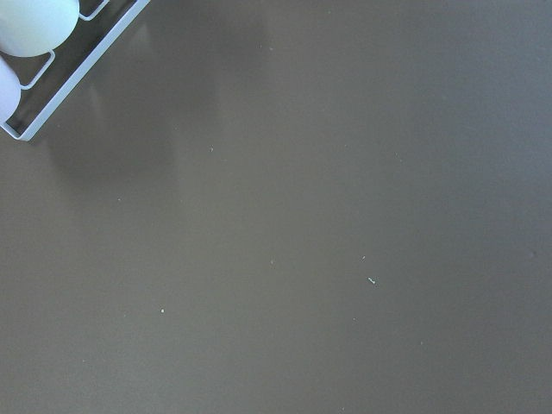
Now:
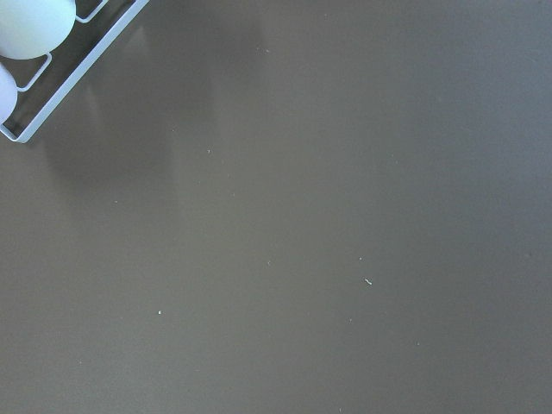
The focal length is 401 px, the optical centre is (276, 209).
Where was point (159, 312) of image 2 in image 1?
[161, 311]
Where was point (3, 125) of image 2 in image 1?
[6, 123]
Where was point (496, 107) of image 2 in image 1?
[500, 105]
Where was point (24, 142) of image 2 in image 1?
[27, 140]
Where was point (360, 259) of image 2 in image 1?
[363, 258]
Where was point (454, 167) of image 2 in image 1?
[459, 166]
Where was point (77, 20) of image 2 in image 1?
[80, 18]
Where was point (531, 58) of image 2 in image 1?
[536, 56]
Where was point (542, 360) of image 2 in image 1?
[546, 359]
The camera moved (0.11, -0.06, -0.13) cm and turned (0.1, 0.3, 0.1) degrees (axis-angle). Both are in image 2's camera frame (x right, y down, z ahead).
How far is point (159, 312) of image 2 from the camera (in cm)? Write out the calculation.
In image 1: (161, 311)
Lens distortion: small
Corrected for the turn = (161, 311) rotated by (-0.1, -0.3, -0.1) degrees = (159, 312)
Disparity in x = 159 − 159 = 0 px, too small to triangulate
Depth by eye ≈ 39.6 cm
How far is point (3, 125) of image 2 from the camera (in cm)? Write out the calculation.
In image 1: (6, 123)
Lens distortion: small
Corrected for the turn = (6, 123) rotated by (-0.1, -0.3, -0.1) degrees = (3, 124)
Disparity in y = 124 − 125 = -1 px, too small to triangulate
Depth by eye ≈ 38.8 cm
